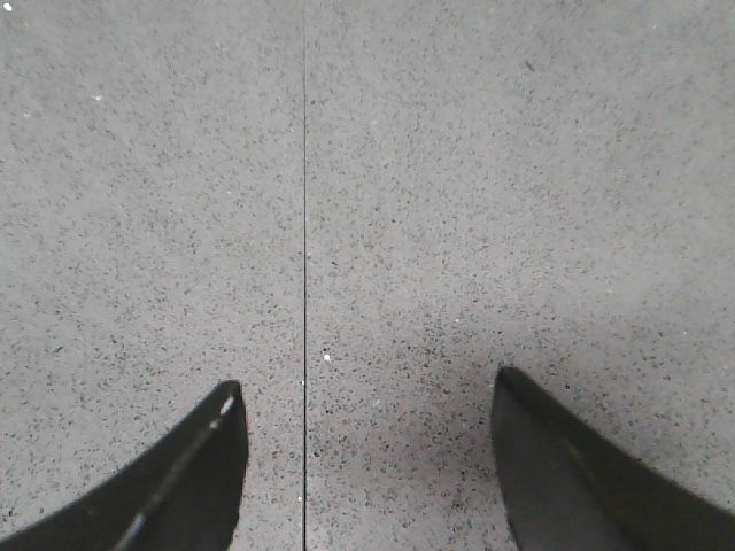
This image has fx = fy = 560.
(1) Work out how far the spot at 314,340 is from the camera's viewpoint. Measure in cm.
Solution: That's 35.1cm.
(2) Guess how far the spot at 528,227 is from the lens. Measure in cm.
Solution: Looks like 37.5cm.
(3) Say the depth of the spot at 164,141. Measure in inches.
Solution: Approximately 16.2in.
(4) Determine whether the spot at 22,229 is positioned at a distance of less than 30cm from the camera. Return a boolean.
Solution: False
